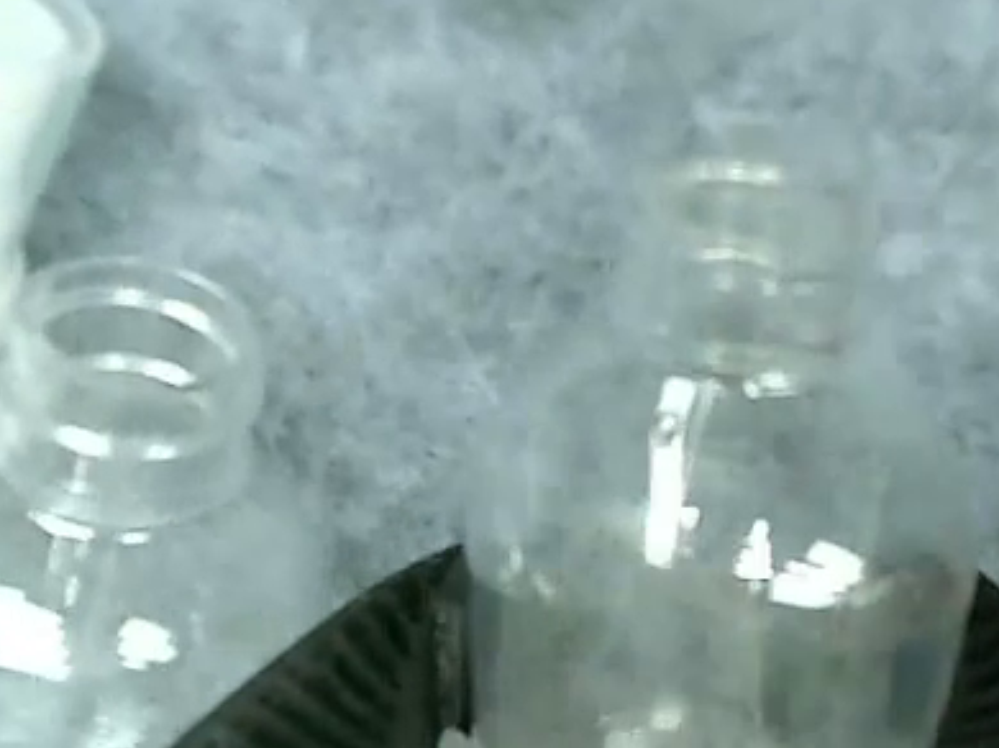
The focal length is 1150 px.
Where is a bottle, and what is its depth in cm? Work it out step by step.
Location: (718, 523)
Edges: (470, 552), (959, 552)
Size in the image = 959 - 470 = 489 px
Actual size ≈ 4.8 cm
Depth = focal length × actual size / size in the image = 1150 × 4.8 / 489 = 11.3 cm
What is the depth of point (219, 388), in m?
0.110
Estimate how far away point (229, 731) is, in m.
0.093
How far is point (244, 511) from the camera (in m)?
0.119
